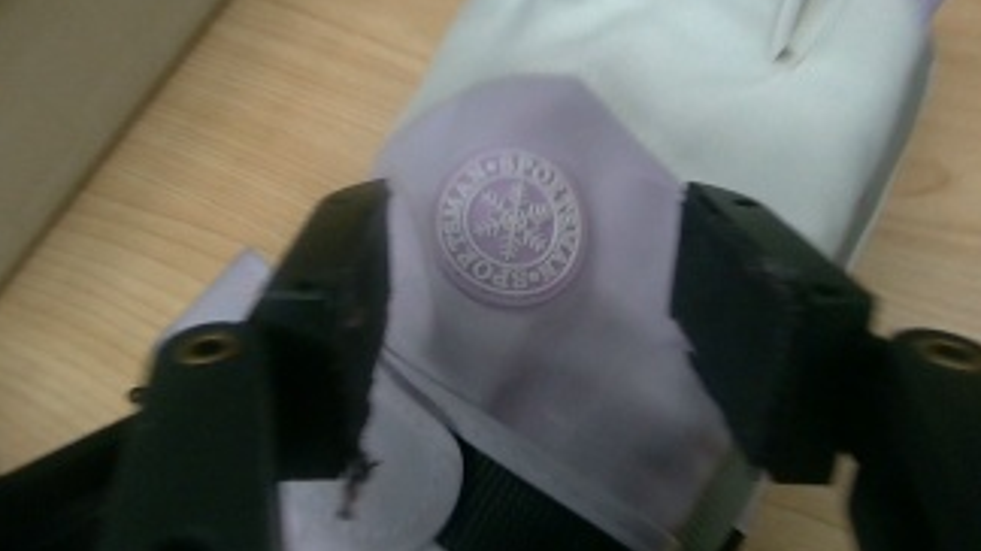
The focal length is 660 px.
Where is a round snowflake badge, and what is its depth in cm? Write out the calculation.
Location: (510, 228)
Endpoints: (510, 149), (510, 304)
Apparent span = 304 - 149 = 155 px
Real span: about 3.0 cm
Depth = focal length * real span / apparent span = 660 * 3.0 / 155 = 12.8 cm
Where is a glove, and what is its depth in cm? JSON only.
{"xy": [685, 46], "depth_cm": 13.9}
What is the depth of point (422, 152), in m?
0.126
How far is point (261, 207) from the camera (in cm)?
22.5
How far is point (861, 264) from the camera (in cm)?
17.6
